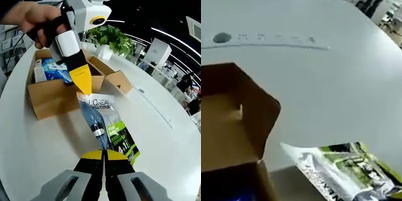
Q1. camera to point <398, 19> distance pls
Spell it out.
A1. three hundred sixty-seven centimetres

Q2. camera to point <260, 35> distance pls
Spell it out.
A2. thirty-eight centimetres

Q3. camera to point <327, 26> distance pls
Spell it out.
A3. fifty-three centimetres

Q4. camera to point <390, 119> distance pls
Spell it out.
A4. thirty-two centimetres

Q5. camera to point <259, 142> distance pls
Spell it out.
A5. twelve centimetres

